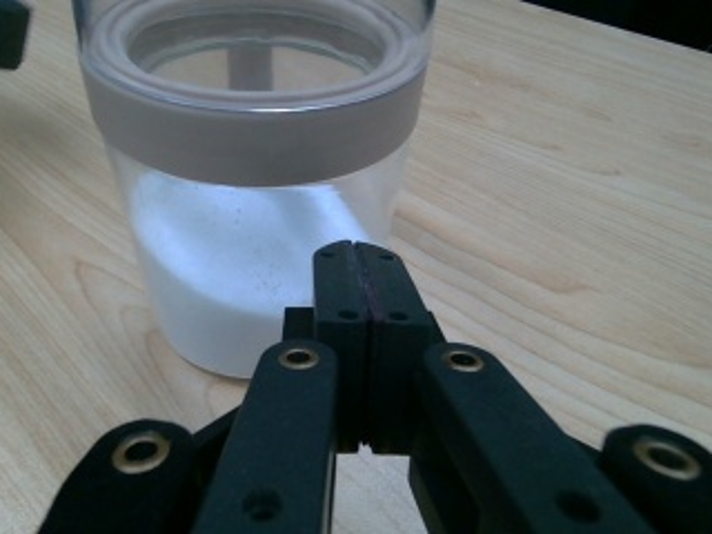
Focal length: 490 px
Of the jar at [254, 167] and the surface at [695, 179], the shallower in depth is the jar at [254, 167].
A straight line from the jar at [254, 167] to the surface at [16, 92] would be 25.1 centimeters long.
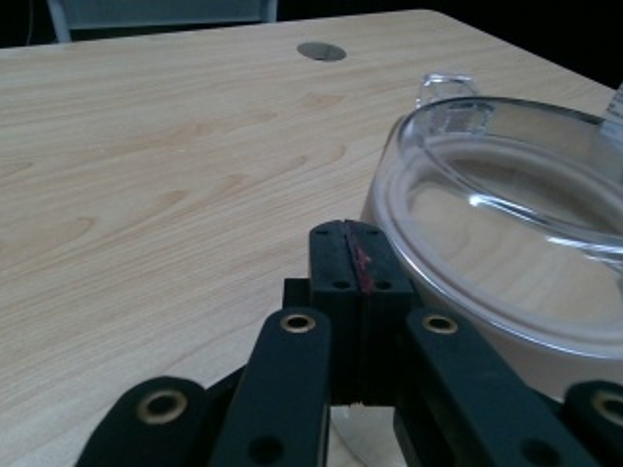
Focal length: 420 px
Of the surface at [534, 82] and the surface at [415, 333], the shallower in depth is the surface at [415, 333].
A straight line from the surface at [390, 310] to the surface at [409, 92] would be 33.5 centimeters long.
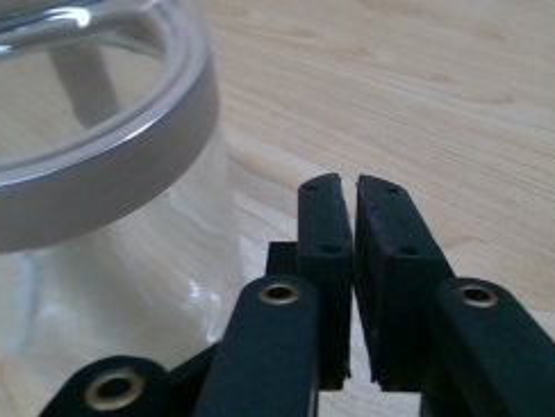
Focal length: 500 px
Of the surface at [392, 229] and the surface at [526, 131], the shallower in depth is the surface at [392, 229].
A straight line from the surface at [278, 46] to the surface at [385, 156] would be 10.5 centimeters long.
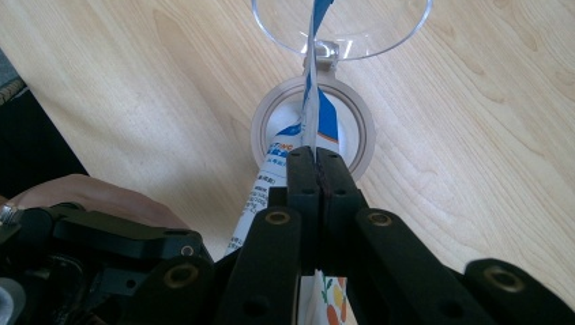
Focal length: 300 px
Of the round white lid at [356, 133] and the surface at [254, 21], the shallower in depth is the round white lid at [356, 133].
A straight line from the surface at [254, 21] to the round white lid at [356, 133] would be 16.8 centimeters long.
